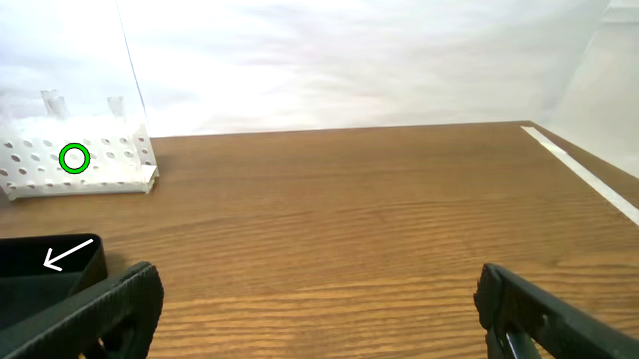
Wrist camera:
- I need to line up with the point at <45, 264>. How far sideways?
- 27 cm to the left
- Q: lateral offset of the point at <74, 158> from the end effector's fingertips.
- 31 cm to the left
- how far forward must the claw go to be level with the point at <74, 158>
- 29 cm
